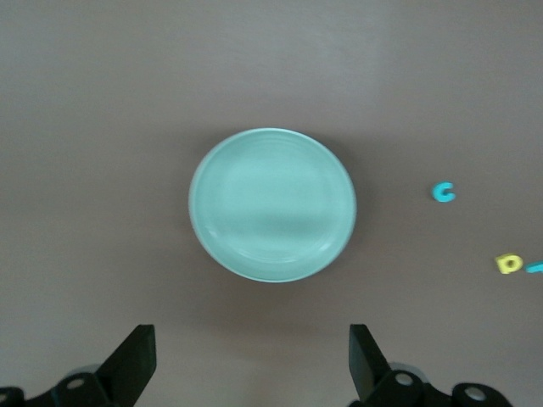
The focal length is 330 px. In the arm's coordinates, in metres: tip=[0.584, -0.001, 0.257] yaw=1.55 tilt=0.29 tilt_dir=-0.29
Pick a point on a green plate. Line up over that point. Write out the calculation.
Green plate: at (272, 199)
Going straight down, the gripper lands at: (281, 181)
Error right in the image ~ -0.011 m
Error up in the image ~ -0.024 m
Image right, in the arm's axes = (cos(yaw), sin(yaw)) = (cos(1.55), sin(1.55)) = (0.021, 1.000)
Image up, in the arm's axes = (-sin(yaw), cos(yaw)) = (-1.000, 0.021)
Move = error right * image right + error up * image up = -0.011 * (0.021, 1.000) + (-0.024) * (-1.000, 0.021) = (0.024, -0.012) m
Target = tip + move = (0.584, -0.001) + (0.024, -0.012) = (0.608, -0.013) m
Length of the move = sqrt(0.024**2 + (-0.012)**2) = 0.027 m
Lined up before moving (within 0.02 m)? 0.027 >= 0.02, so no
